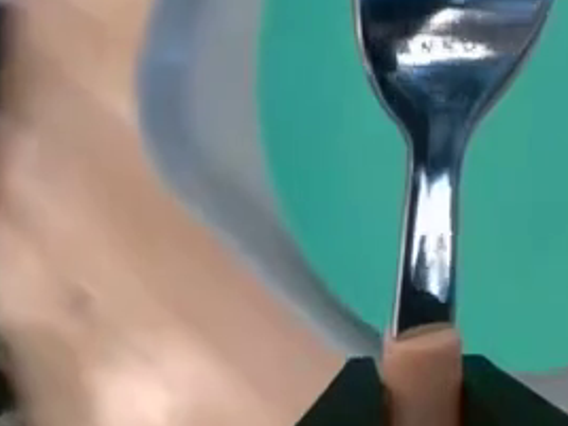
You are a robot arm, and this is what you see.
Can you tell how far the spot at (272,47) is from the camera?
35.6 cm
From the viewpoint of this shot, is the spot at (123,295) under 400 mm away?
nope
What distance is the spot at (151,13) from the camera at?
41.8 cm
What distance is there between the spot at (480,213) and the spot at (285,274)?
12.1 cm
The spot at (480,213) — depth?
28.4 cm
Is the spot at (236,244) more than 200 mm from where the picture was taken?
yep
